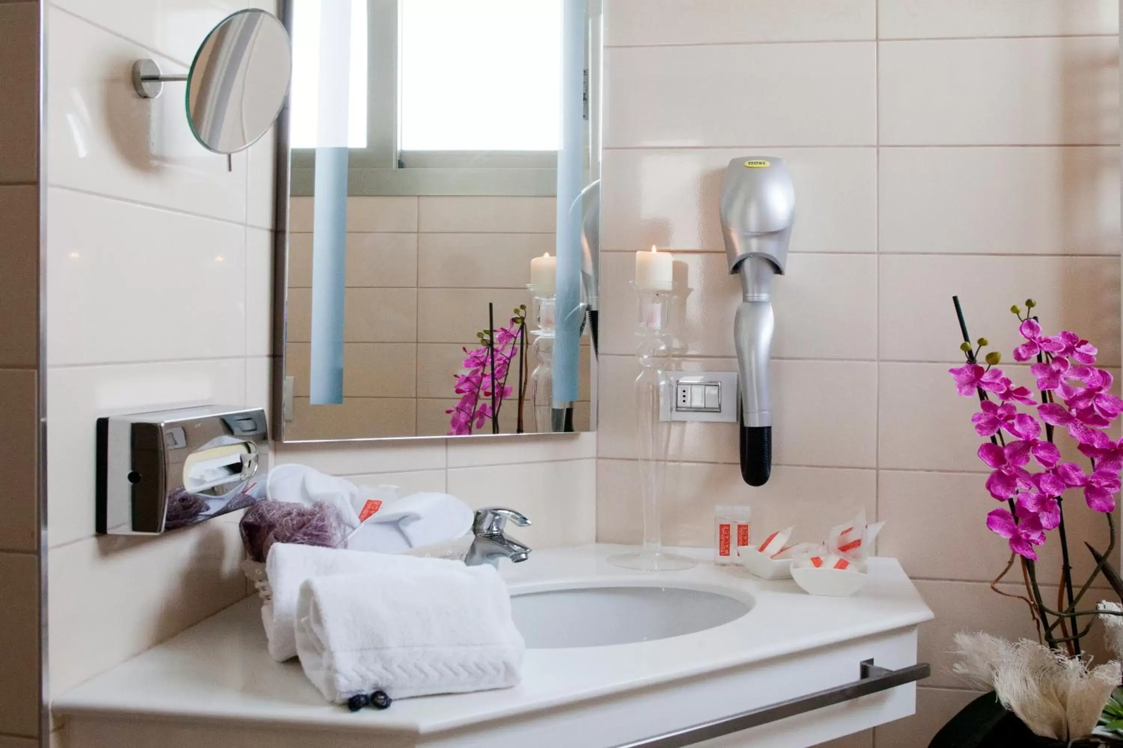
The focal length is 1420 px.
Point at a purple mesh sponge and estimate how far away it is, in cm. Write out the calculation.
Position in the image: (291, 526)
Endpoints: (242, 529), (344, 524)
Apparent span = √((344 - 242)² + (529 - 524)²) = 102 px
Physical span ≈ 12.0 cm
Distance = focal length × physical span / apparent span = 1420 × 12.0 / 102 = 167.1 cm
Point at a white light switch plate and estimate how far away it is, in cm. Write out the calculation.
Position in the image: (699, 396)
Endpoints: (659, 397), (736, 396)
Apparent span = √((736 - 659)² + (397 - 396)²) = 77 px
Physical span ≈ 11.3 cm
Distance = focal length × physical span / apparent span = 1420 × 11.3 / 77 = 208.4 cm
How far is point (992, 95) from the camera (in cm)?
205.7
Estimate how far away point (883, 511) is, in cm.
208.8
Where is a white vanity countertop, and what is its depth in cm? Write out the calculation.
Position in the image: (551, 680)
Endpoints: (53, 707), (922, 606)
Apparent span = √((922 - 53)² + (707 - 606)²) = 875 px
Physical span ≈ 96.2 cm
Distance = focal length × physical span / apparent span = 1420 × 96.2 / 875 = 156.1 cm
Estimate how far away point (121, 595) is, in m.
1.553
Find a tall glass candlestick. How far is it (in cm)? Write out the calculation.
Position in the image: (651, 432)
Endpoints: (651, 291), (651, 569)
Apparent span = 569 - 291 = 278 px
Physical span ≈ 40.1 cm
Distance = focal length × physical span / apparent span = 1420 × 40.1 / 278 = 204.8 cm
